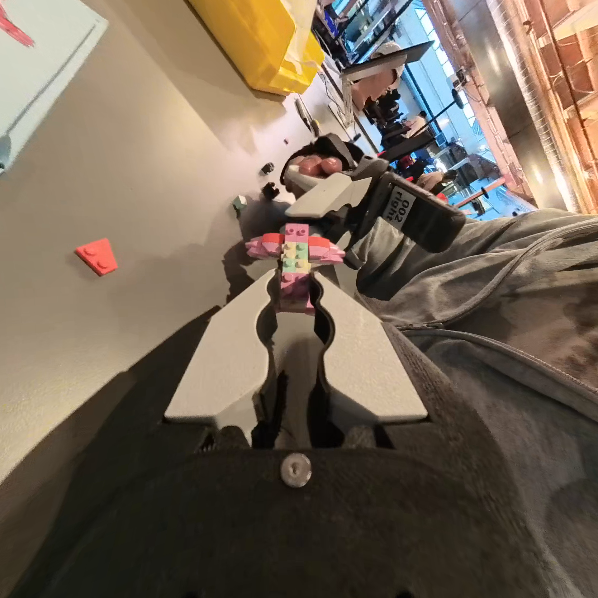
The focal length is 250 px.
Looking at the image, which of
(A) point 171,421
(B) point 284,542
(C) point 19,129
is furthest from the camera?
(C) point 19,129

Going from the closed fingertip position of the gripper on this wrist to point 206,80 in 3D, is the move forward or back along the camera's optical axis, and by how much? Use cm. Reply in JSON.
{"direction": "forward", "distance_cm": 15.2}

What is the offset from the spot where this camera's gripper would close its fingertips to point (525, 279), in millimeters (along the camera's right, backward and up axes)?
(214, -85, 3)

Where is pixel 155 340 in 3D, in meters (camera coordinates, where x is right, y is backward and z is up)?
(-0.076, -0.132, -0.022)

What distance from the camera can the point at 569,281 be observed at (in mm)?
225

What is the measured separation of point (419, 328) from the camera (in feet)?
0.78

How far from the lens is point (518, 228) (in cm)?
29.8

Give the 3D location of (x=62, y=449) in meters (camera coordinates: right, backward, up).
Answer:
(-0.087, -0.092, -0.055)

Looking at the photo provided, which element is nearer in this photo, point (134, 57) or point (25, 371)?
point (25, 371)

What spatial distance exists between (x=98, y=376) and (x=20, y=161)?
0.11 metres

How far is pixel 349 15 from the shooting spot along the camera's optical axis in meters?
4.60

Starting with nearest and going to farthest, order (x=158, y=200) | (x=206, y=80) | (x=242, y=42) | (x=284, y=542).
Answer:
(x=284, y=542) < (x=158, y=200) < (x=206, y=80) < (x=242, y=42)

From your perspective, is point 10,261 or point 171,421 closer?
point 171,421

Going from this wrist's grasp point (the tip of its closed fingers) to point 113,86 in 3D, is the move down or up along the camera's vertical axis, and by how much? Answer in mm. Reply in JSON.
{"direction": "up", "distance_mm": 144}

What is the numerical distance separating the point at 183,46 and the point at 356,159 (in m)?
0.26

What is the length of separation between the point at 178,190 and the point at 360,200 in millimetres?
155

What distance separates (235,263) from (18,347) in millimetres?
130

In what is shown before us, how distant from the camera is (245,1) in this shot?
0.34m

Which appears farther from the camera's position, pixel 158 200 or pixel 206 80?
pixel 206 80

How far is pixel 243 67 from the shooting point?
0.39m

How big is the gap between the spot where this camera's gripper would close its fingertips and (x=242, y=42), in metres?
0.43

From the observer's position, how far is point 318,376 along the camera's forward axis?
21.6 cm

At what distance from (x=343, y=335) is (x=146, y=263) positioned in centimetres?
12.4

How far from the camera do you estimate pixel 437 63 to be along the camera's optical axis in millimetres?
4960

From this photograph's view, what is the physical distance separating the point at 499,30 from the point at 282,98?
20.092 ft

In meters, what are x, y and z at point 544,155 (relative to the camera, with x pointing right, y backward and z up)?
(4.555, -4.648, 2.663)

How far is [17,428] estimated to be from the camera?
0.284 ft
